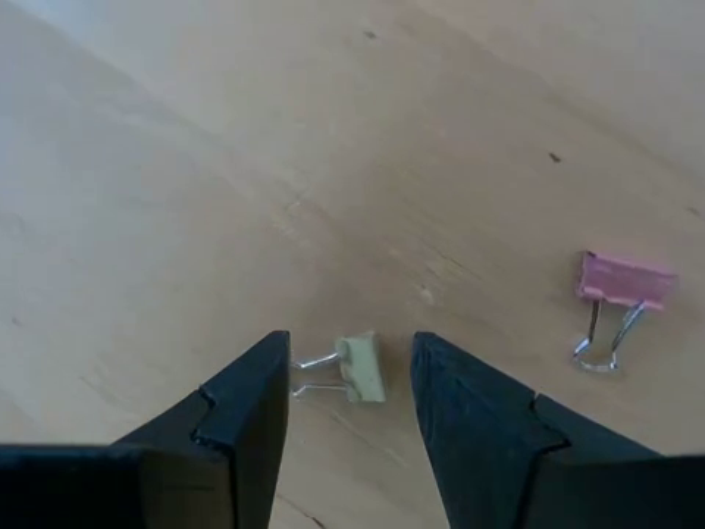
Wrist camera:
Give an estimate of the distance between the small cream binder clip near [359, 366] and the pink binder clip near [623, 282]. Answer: The distance from the small cream binder clip near [359, 366] to the pink binder clip near [623, 282] is 5.8 centimetres.
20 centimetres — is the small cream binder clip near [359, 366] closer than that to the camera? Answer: yes
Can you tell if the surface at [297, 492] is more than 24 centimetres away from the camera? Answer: no
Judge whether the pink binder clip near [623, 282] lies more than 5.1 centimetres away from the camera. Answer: yes
